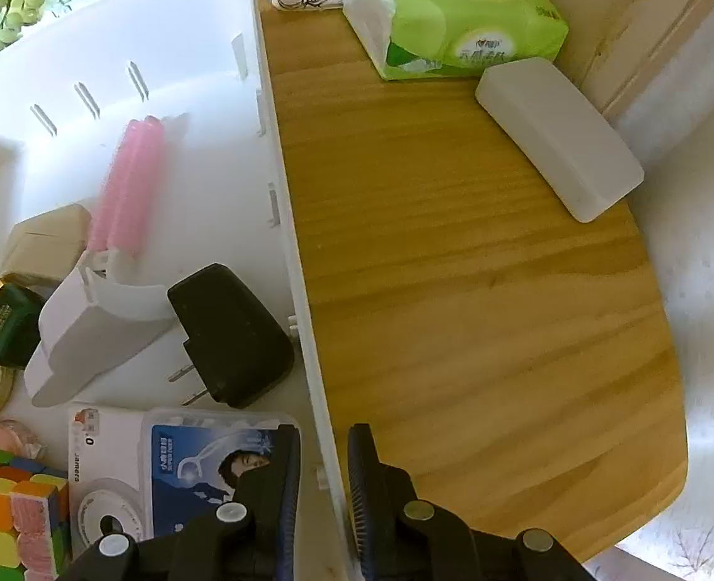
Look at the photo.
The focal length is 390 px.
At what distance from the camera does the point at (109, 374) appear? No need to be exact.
0.17 m.
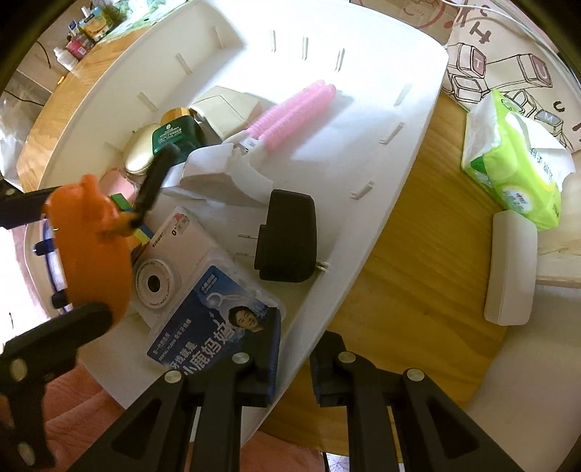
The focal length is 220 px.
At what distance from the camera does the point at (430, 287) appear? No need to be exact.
0.17 m.
